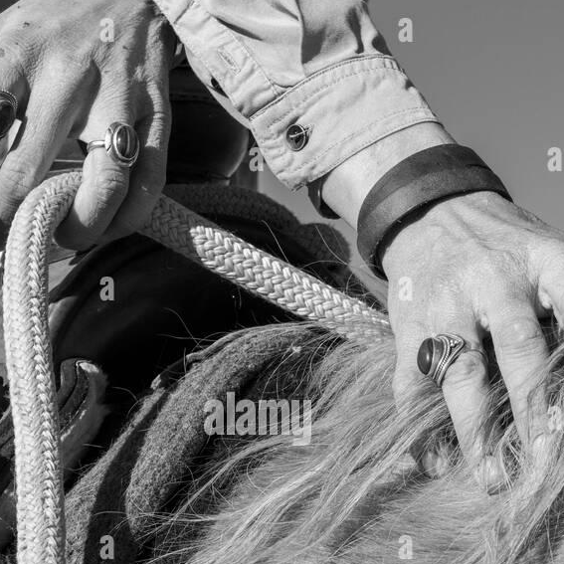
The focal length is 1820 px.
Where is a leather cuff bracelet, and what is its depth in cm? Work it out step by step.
Pixel: (419, 193)
Edge pixels: (357, 234), (477, 154)
Size in the image = √((477 - 357)² + (234 - 154)²) = 144 px
Real size ≈ 7.4 cm
Distance from the camera = focal length · real size / size in the image = 1820 · 7.4 / 144 = 93.5 cm
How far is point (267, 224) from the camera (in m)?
1.125
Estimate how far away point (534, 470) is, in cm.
84.4
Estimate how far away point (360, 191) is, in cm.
96.6
